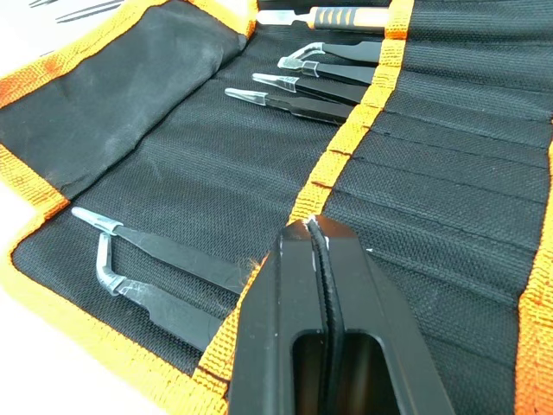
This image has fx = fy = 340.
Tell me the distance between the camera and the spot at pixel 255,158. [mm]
134 mm.
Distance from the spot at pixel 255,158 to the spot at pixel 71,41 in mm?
104 mm.
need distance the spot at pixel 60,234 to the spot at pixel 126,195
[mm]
27 mm.
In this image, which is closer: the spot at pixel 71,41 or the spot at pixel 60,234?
The spot at pixel 60,234.
